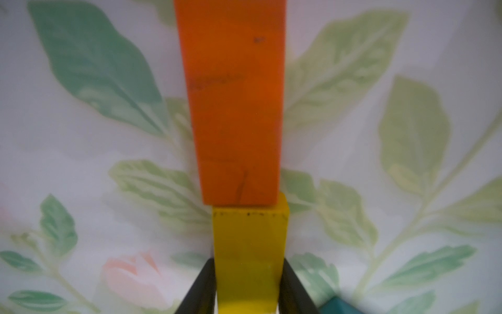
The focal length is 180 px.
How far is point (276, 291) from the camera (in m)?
0.08
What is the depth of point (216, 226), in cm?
7.1
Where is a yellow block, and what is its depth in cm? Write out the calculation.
Pixel: (250, 245)
Edges: (214, 253), (284, 253)
Apparent size = 284 - 214 = 70 px
True size: about 3.0 cm
Depth = focal length * true size / apparent size = 180 * 3.0 / 70 = 7.7 cm
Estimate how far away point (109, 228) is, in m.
0.09
